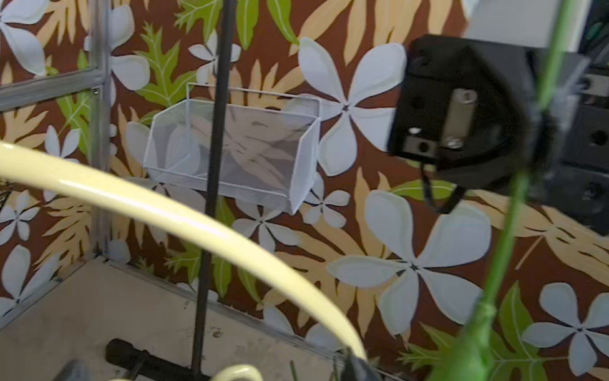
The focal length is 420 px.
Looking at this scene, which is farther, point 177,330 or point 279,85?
point 177,330

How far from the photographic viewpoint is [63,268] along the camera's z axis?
85.4cm

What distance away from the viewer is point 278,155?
2.500 feet

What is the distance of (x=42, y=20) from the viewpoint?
0.624 metres

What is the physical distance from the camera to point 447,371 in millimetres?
187

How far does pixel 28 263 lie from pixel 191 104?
1.418 ft

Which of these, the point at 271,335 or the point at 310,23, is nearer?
the point at 310,23

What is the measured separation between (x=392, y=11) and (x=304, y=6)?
132 millimetres

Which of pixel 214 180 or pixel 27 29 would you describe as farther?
pixel 27 29

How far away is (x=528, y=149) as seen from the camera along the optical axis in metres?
0.171

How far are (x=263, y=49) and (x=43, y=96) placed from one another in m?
0.386

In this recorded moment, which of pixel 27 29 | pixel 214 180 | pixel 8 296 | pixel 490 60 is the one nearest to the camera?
pixel 490 60

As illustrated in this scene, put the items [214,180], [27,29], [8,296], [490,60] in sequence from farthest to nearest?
[8,296], [27,29], [214,180], [490,60]

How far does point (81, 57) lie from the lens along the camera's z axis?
2.434 ft

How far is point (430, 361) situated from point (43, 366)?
66.2cm

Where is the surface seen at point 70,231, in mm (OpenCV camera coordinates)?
(-513, 85, 849)

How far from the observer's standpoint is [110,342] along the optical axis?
0.682 metres

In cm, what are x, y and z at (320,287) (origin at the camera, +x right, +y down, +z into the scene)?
(2.1, 16.8, 84.4)

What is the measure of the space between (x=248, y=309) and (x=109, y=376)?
32.6cm

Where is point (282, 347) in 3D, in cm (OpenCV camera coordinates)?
(-4.8, 26.3, 80.4)

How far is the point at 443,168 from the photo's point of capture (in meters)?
0.231

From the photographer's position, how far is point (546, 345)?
30.12 inches

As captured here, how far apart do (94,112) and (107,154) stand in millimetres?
95
